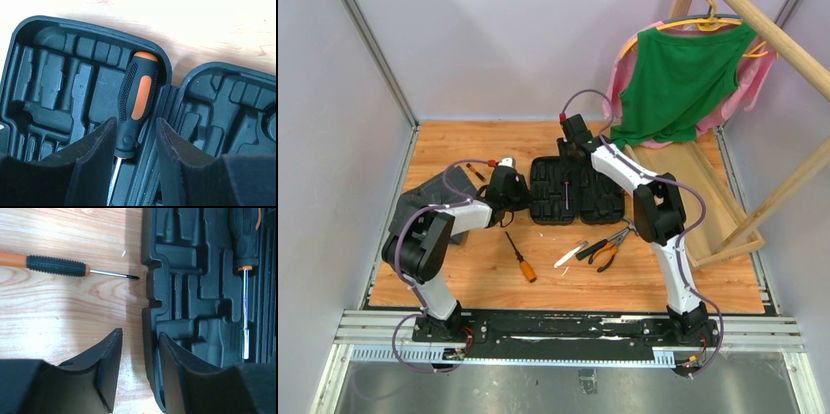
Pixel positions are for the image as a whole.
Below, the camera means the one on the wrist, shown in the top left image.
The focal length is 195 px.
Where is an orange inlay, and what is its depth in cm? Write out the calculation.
Pixel: (137, 103)
Opposite edges: (136, 119), (147, 75)
Apparent span = √((147 − 136)² + (119 − 75)²) = 45 px
Real span ≈ 3.9 cm
Depth = focal length × real span / apparent span = 195 × 3.9 / 45 = 16.9 cm
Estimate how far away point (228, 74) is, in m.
0.17
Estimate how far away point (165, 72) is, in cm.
16.3
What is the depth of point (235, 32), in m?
0.18
